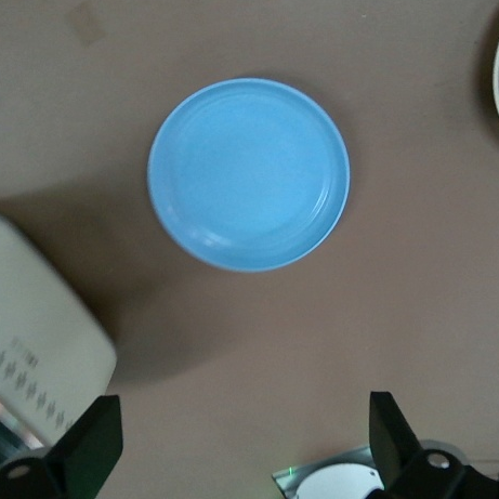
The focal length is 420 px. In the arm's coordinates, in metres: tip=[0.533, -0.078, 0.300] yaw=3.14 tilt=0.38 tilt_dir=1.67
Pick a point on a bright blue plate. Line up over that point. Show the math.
Bright blue plate: pixel (248, 174)
Where the gripper would land: (250, 173)
Error right in the image ~ -0.003 m
Error up in the image ~ -0.001 m
Image right, in the arm's axes = (cos(yaw), sin(yaw)) = (cos(3.14), sin(3.14)) = (-1.000, 0.002)
Image up, in the arm's axes = (-sin(yaw), cos(yaw)) = (-0.002, -1.000)
Move = error right * image right + error up * image up = -0.003 * (-1.000, 0.002) + (-0.001) * (-0.002, -1.000) = (0.003, 0.001) m
Target = tip + move = (0.533, -0.078) + (0.003, 0.001) = (0.536, -0.077) m
Distance to move = sqrt(0.003**2 + 0.001**2) = 0.003 m
Already lined up (within 0.02 m)? 0.003 < 0.02, so yes
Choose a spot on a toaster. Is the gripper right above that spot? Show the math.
Toaster: pixel (1, 326)
Where the gripper would land: (250, 173)
Error right in the image ~ -0.221 m
Error up in the image ~ -0.091 m
Image right, in the arm's axes = (cos(yaw), sin(yaw)) = (cos(3.14), sin(3.14)) = (-1.000, 0.002)
Image up, in the arm's axes = (-sin(yaw), cos(yaw)) = (-0.002, -1.000)
Move = error right * image right + error up * image up = -0.221 * (-1.000, 0.002) + (-0.091) * (-0.002, -1.000) = (0.221, 0.091) m
Target = tip + move = (0.533, -0.078) + (0.221, 0.091) = (0.754, 0.013) m
Distance to move = sqrt(0.221**2 + 0.091**2) = 0.239 m
Lined up (within 0.02 m)? 0.239 >= 0.02, so no
